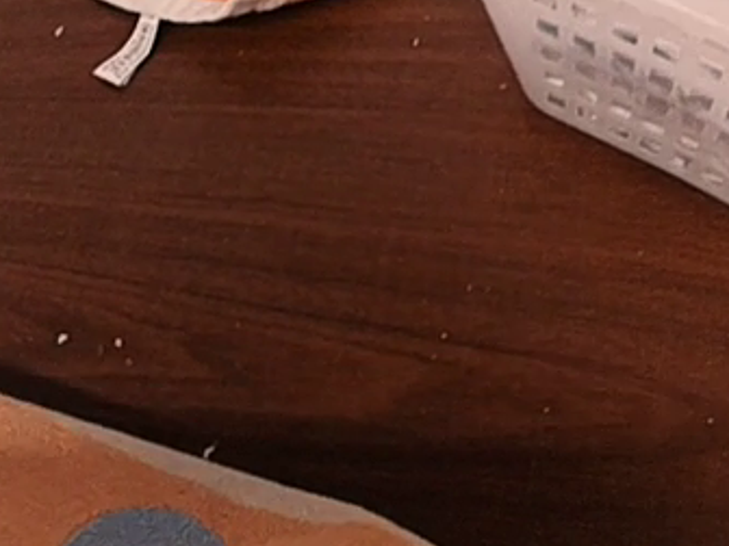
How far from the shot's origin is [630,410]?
0.19m

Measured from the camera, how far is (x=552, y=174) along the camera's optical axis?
229 mm

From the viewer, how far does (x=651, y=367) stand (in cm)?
19.7

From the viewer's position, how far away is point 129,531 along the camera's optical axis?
0.17 meters

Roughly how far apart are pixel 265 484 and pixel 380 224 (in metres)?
0.09

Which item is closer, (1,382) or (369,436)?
(369,436)

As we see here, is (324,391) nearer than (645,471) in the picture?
No

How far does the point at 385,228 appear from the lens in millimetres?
229

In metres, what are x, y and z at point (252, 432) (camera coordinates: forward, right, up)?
(0.206, -0.032, -0.046)

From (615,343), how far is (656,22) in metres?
0.10

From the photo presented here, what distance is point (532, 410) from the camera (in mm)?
197

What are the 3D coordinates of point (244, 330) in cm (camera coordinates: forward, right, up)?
(22.0, -3.6, -1.7)

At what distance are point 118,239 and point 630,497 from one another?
181 millimetres

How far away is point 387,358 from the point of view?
0.689ft

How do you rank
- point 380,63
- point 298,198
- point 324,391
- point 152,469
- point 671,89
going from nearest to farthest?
point 671,89, point 152,469, point 324,391, point 298,198, point 380,63

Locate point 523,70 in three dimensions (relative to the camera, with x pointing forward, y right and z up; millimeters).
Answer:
(211, 48, 61)

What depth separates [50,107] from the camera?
276 mm

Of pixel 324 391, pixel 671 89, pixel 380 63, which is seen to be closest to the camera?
pixel 671 89

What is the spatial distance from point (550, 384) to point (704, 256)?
6.5cm

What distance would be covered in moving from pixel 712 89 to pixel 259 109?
0.16 metres

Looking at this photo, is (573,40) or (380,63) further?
(380,63)

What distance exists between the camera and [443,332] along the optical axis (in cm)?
21.1

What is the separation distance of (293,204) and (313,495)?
0.307ft
